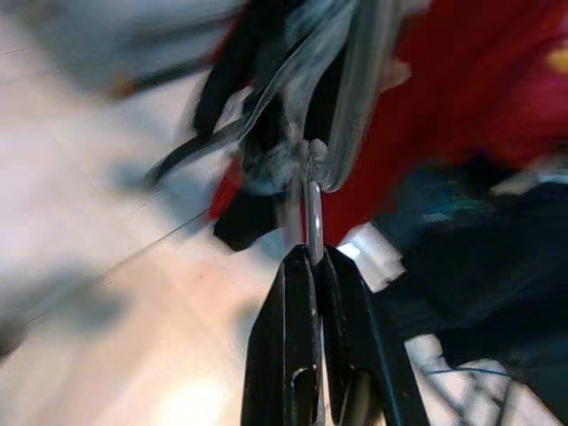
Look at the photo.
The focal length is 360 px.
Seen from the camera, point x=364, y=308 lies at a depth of 7.9 cm.
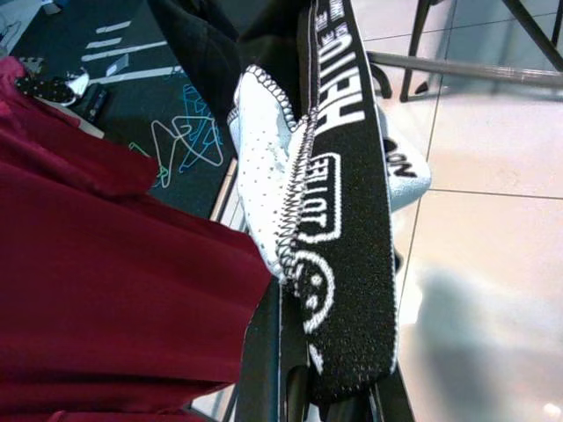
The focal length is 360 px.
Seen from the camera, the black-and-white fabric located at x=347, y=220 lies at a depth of 7.9 cm.
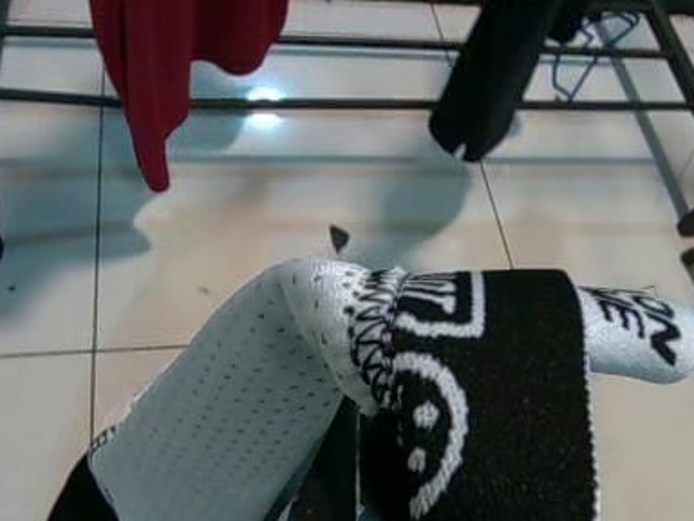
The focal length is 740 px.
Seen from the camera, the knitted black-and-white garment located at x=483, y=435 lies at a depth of 6.3 cm.
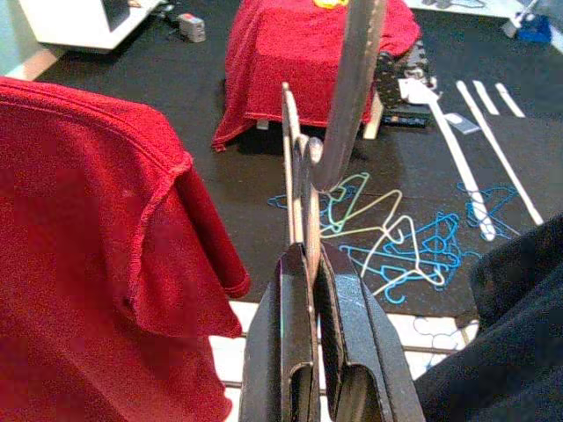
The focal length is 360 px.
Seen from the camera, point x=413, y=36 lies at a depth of 118.9 cm.
